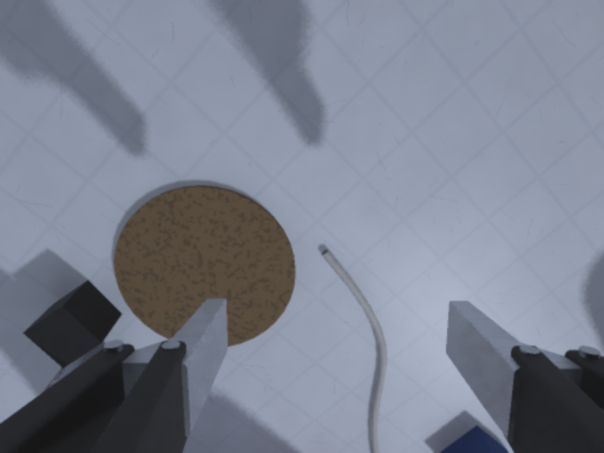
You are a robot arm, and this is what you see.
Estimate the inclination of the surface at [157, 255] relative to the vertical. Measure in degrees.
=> 90
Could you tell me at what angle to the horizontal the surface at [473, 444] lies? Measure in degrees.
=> 90
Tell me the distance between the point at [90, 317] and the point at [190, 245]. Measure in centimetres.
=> 6.5
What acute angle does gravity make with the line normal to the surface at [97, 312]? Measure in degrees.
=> 90
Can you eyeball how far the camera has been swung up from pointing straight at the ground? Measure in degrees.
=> 20
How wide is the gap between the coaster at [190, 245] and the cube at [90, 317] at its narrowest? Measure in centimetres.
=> 0.8
